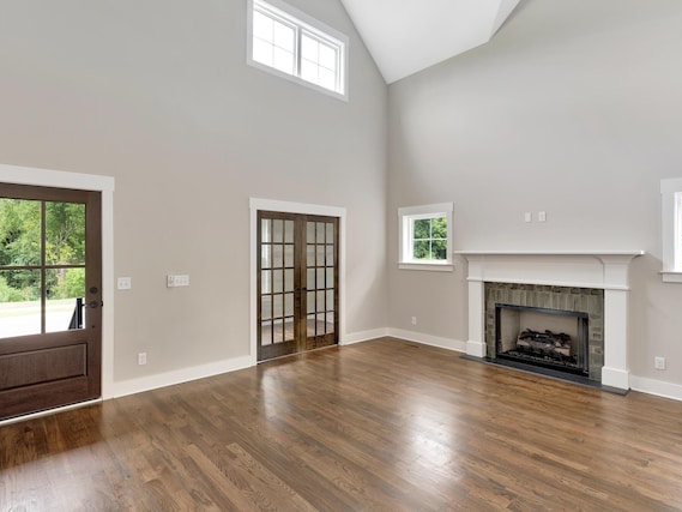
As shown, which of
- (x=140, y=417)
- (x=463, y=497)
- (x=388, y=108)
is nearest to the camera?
(x=463, y=497)

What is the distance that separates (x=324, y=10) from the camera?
566 centimetres

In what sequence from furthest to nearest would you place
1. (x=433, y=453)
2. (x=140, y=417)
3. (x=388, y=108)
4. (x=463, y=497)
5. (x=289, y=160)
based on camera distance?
1. (x=388, y=108)
2. (x=289, y=160)
3. (x=140, y=417)
4. (x=433, y=453)
5. (x=463, y=497)

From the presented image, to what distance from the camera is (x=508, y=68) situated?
5152mm

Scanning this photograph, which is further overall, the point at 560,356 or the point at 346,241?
the point at 346,241

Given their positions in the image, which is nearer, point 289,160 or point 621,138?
point 621,138

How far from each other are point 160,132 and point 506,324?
4.94m

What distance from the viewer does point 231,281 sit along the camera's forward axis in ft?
15.2

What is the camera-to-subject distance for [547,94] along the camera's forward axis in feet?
15.7

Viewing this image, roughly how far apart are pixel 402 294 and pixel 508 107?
3.15m

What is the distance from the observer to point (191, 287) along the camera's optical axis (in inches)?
169

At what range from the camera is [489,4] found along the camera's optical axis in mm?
4922

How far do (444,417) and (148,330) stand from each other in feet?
10.1

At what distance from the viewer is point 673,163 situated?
3.95m

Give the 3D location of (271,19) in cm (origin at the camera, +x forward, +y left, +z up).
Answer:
(514, 95, 320)

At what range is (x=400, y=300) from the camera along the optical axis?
647 cm

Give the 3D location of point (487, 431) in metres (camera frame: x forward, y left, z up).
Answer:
(3.14, -1.18, -1.42)

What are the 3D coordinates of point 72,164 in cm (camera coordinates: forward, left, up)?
(347, 252, 85)

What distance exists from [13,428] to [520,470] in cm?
393

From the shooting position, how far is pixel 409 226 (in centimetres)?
645

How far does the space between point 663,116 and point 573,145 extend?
2.63ft

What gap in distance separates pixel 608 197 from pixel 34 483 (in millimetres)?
5683

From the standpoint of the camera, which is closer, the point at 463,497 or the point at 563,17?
the point at 463,497
